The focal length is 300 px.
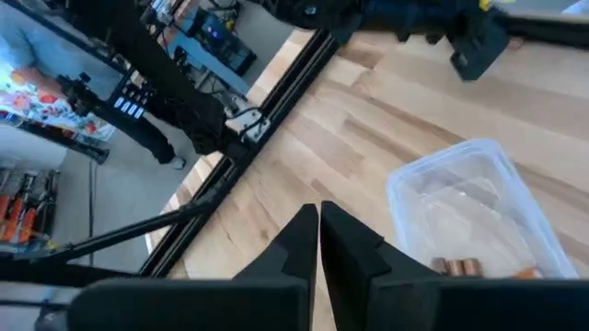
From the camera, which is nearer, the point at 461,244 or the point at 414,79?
the point at 461,244

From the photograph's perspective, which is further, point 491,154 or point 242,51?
point 242,51

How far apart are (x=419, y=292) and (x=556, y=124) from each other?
37.8 cm

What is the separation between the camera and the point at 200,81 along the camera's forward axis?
2275 millimetres

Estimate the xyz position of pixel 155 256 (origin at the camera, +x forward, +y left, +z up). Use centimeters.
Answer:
(66.5, 30.7, -20.4)

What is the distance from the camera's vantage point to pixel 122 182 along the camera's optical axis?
117.20 inches

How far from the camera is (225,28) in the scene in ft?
6.93

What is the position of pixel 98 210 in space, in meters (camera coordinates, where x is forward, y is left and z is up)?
(3.082, 2.012, -0.468)

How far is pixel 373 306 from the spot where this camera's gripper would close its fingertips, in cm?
5.2

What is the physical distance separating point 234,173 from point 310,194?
19.9 centimetres

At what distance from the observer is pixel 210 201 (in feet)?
2.00

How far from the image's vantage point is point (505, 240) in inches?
11.78

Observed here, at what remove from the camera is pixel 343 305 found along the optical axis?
0.253ft

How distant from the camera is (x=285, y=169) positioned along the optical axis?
1.788 feet

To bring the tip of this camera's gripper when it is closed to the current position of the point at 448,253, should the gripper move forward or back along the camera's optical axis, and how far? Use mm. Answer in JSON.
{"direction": "forward", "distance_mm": 218}

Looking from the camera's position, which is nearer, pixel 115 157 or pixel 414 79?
pixel 414 79

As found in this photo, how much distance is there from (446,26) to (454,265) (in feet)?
0.87

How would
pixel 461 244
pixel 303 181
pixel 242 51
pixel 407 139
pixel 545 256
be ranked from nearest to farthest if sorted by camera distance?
pixel 545 256
pixel 461 244
pixel 407 139
pixel 303 181
pixel 242 51

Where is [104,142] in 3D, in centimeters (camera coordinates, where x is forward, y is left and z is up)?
(394.2, 249.9, 30.8)

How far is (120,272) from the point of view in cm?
58.9

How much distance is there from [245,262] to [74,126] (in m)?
3.85

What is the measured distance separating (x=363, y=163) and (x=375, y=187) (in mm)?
45

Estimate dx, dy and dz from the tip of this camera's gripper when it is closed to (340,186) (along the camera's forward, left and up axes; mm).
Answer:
(346, -62, -13)

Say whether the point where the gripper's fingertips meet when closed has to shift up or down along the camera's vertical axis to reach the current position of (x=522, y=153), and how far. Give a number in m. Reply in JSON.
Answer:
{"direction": "up", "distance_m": 0.032}

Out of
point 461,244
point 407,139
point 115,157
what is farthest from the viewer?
point 115,157

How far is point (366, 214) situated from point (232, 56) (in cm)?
205.8

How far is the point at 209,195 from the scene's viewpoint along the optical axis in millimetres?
614
